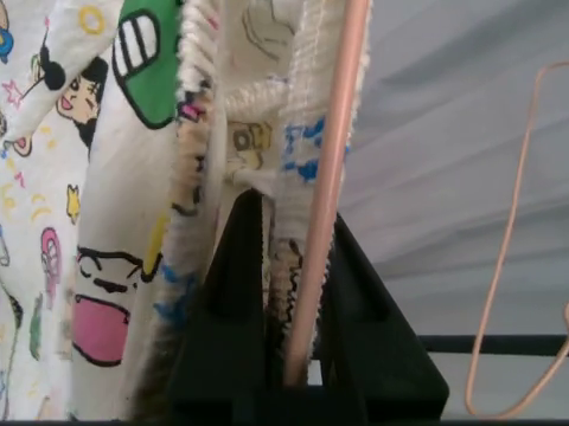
Does the spot at pixel (422, 218) sit beyond the 0.88 m mark from the camera?
=> yes
Does the spot at pixel (384, 147) sit beyond the 2 m mark from the camera?
=> no
Does the spot at pixel (467, 276) sit beyond the 0.8 m mark from the camera?
=> yes
Does the spot at pixel (420, 302) sit beyond the 0.5 m mark from the camera?
=> yes
